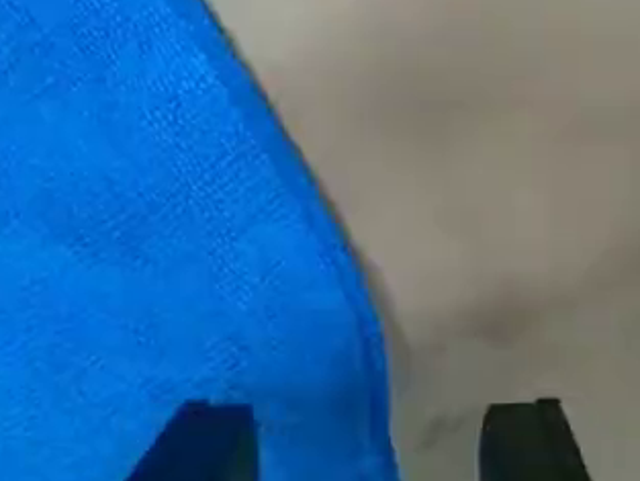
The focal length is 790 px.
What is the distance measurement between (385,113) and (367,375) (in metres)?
0.058

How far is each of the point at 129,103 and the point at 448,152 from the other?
0.066m

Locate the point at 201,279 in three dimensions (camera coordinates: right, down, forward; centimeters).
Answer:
(-2.5, 0.8, 17.5)

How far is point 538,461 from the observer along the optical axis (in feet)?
0.387

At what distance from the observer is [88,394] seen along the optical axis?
18.7 cm

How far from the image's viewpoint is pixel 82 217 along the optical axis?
0.173m

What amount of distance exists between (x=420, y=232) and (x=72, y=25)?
81mm

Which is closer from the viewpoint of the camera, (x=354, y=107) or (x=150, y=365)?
(x=354, y=107)

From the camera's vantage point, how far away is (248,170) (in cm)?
16.6

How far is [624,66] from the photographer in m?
0.153

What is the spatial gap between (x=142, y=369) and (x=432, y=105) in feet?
0.284

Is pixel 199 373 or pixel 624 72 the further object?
pixel 199 373

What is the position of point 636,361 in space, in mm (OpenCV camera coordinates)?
(71, 27, 173)

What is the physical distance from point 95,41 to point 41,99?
1.6cm

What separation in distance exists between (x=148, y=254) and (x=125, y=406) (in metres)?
0.037

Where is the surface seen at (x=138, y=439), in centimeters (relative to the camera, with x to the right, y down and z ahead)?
(-4.0, 4.5, 18.9)

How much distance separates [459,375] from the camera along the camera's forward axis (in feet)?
0.585

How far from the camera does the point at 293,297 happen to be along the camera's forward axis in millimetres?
174

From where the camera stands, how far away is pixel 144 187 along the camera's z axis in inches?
6.69

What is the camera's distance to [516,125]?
0.159 meters
